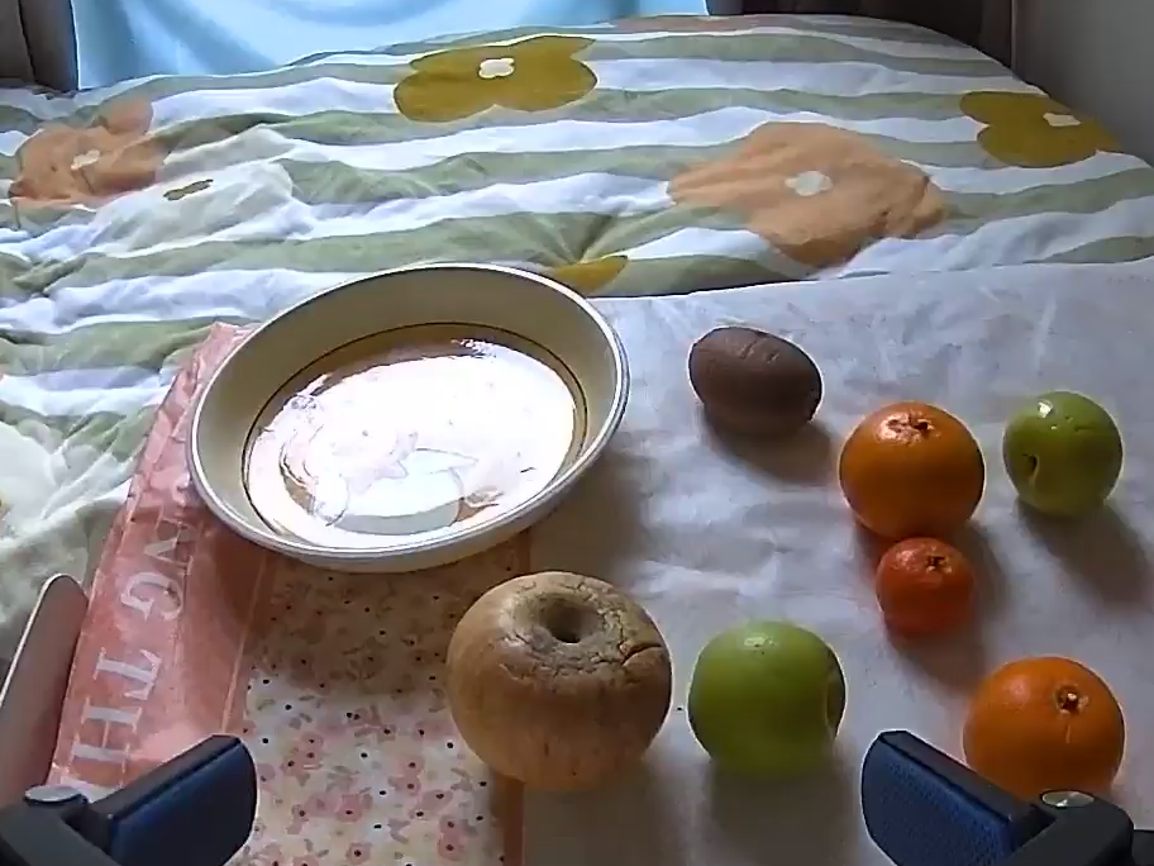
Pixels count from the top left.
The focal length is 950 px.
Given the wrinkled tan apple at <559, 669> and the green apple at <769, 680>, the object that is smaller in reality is the green apple.
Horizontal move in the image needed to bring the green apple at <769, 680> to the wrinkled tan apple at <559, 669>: left.
